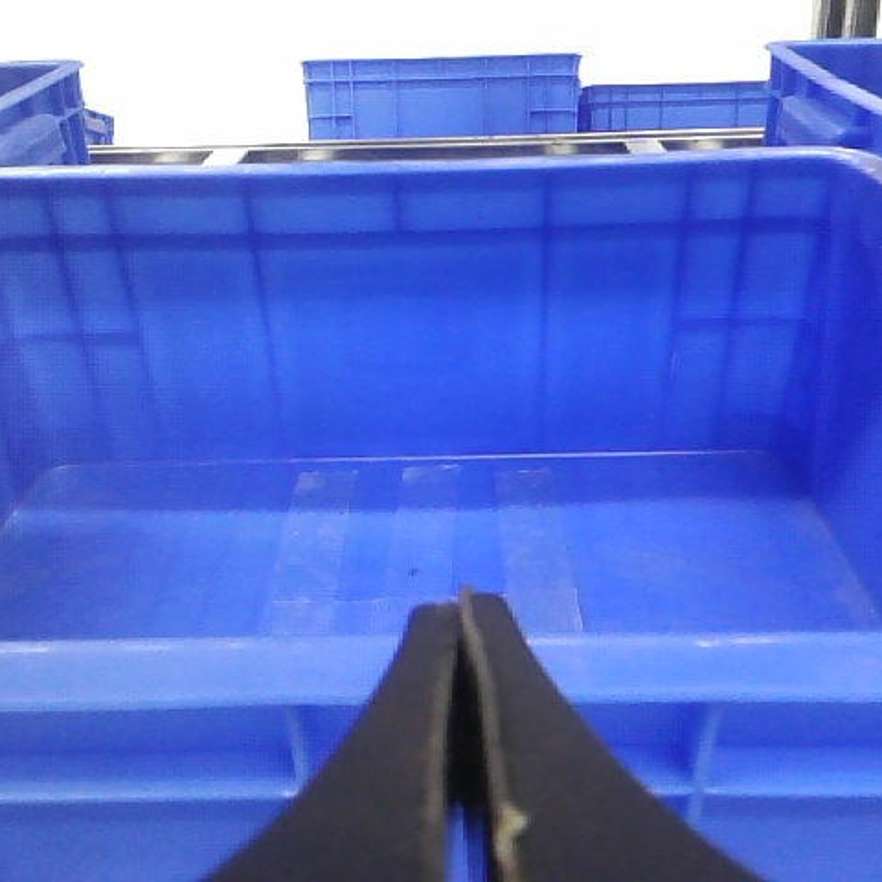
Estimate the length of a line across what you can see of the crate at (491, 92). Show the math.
True size ≈ 35.9 cm
Edge pixels: (308, 100), (578, 93)
Size in pixels = √((578 − 308)² + (100 − 93)²) = 270 px
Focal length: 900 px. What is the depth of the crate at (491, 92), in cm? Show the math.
Distance = focal length × true size ÷ size in pixels = 900 × 35.9 ÷ 270 = 119.7 cm
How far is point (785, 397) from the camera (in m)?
0.448
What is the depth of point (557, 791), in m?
0.073
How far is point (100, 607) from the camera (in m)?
0.386
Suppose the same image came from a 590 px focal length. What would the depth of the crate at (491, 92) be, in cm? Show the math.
Distance = focal length × true size ÷ size in pixels = 590 × 35.9 ÷ 270 = 78.4 cm
